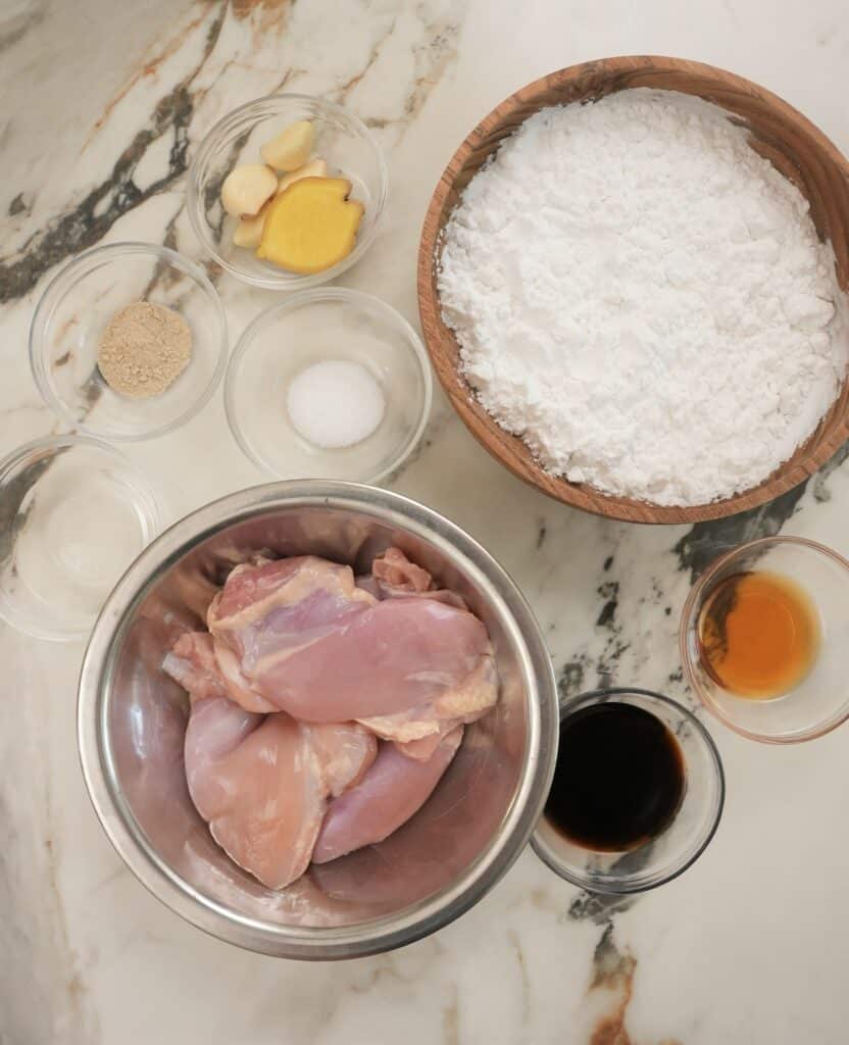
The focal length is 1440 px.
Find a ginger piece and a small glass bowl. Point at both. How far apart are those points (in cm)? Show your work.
Ginger piece: at (310, 225), depth ≈ 61.5 cm
Small glass bowl: at (309, 346), depth ≈ 64.2 cm
Gap in the image plane ≈ 4.8 cm
Depth gap = 64.2 - 61.5 = 2.7 cm
Distance = √(gap in the image plane² + depth gap²) = √(4.8² + 2.7²) = 5.5 cm
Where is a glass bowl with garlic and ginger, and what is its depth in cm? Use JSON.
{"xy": [288, 190], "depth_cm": 61.8}
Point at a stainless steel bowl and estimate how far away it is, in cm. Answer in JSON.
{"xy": [370, 874], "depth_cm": 55.4}
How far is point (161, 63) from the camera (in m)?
0.632
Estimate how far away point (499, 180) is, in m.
0.582
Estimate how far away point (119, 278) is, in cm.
63.6
